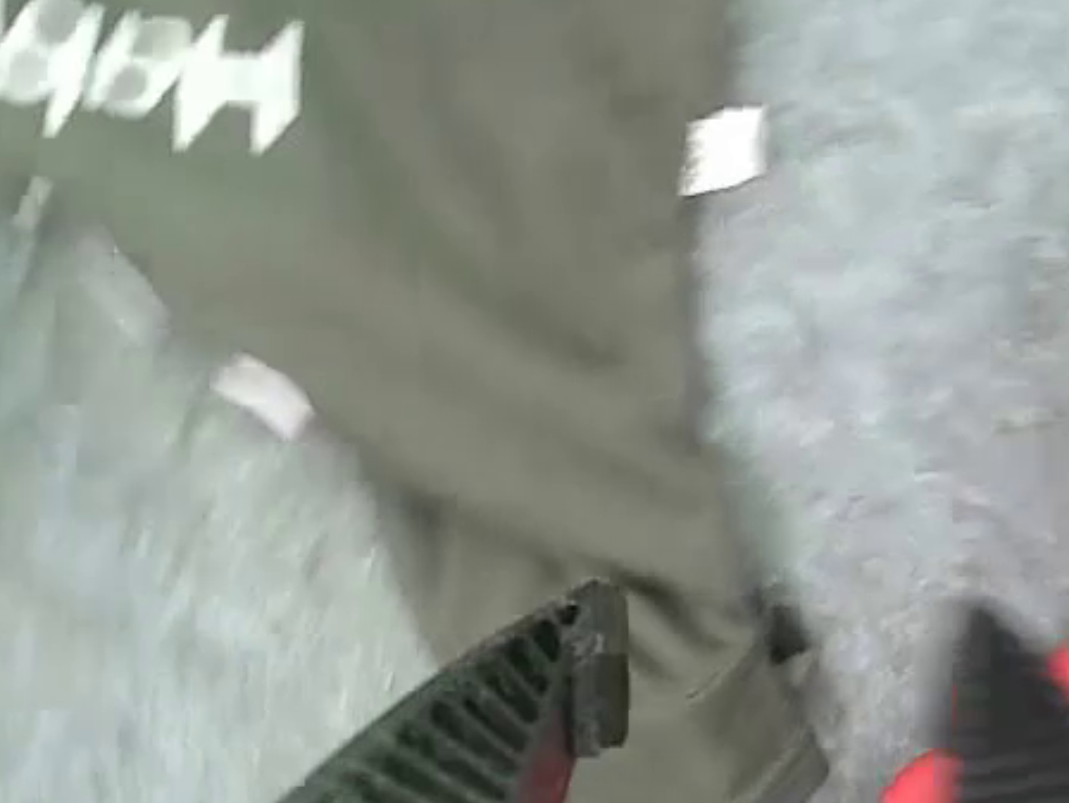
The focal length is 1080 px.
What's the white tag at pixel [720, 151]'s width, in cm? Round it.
The white tag at pixel [720, 151]: about 2cm.

